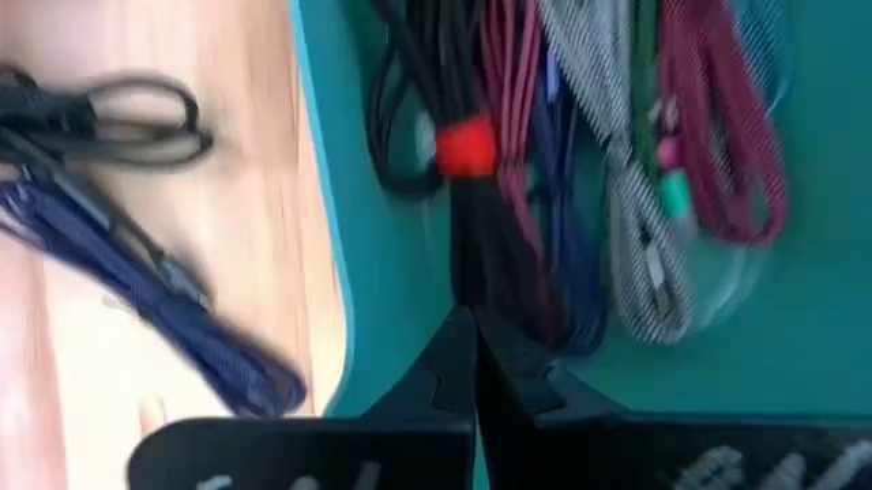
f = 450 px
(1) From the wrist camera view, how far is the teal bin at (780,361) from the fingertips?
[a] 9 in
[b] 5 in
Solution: b
